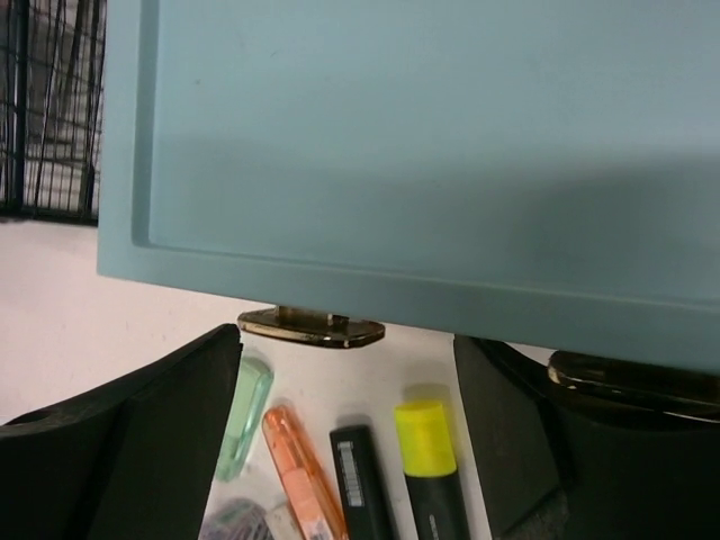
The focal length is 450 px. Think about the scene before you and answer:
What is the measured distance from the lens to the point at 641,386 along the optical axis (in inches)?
2.97

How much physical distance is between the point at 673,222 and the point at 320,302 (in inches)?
2.12

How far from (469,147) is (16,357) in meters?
0.511

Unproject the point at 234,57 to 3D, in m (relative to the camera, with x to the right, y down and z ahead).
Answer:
(-0.026, -0.044, 0.089)

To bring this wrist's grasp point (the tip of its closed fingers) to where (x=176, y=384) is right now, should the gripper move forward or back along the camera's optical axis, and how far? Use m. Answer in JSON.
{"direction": "back", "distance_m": 0.051}

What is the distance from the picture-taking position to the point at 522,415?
0.085 m

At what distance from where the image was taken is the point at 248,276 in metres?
0.087

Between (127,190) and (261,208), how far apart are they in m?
0.040

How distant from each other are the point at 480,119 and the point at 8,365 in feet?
1.738

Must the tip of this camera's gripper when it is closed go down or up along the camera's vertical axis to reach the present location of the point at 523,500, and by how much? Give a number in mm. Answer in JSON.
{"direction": "down", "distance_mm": 25}

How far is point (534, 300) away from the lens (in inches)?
2.46

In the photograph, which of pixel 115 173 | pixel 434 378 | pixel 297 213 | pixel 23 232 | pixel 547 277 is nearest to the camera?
pixel 547 277

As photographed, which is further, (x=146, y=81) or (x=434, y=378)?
(x=434, y=378)

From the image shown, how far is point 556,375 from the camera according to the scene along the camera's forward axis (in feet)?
0.286

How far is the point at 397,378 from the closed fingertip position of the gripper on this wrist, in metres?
0.095

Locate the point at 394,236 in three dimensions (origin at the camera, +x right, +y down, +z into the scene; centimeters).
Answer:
(0.5, -0.6, 7.3)

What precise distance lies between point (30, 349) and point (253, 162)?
44.5cm

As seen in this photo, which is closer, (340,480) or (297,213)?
(297,213)

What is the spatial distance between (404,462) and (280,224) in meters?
0.173

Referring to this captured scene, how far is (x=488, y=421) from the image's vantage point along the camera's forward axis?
108 mm

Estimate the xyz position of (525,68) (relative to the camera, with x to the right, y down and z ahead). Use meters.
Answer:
(0.023, -0.029, 0.063)

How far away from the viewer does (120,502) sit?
2.99 inches

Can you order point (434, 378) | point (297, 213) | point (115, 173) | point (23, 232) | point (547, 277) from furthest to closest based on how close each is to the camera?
point (23, 232)
point (434, 378)
point (115, 173)
point (297, 213)
point (547, 277)

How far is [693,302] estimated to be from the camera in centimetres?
5.3

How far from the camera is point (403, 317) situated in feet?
0.237

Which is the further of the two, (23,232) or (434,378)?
(23,232)

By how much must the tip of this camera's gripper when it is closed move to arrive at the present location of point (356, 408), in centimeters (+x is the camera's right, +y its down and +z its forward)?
(0.2, 5.6, 9.7)
